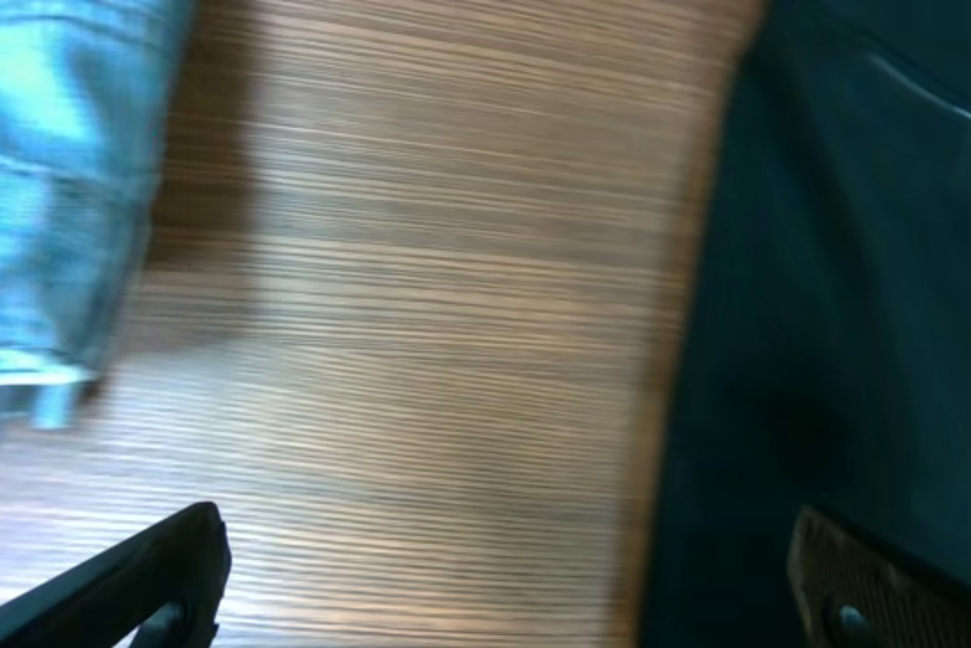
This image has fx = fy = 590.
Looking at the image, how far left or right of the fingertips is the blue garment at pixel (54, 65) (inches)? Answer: left by 3.9 in
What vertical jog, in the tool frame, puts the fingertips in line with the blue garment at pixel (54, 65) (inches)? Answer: up by 2.7 in
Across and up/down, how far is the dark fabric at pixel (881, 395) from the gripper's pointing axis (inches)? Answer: right by 5.9 in, then down by 2.2 in
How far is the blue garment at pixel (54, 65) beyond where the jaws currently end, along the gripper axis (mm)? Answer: 66 mm
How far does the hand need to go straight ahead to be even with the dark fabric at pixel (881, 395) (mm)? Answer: 127 mm
